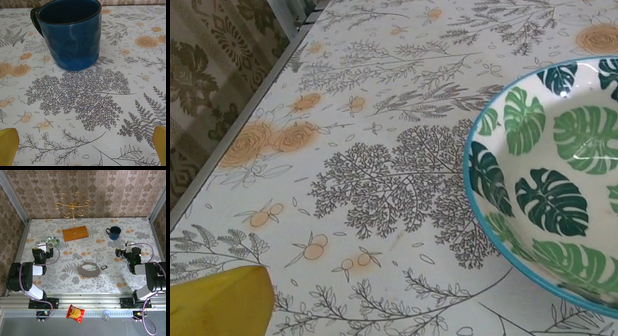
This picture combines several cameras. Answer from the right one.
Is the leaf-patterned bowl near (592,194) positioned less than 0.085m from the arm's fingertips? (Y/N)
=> N
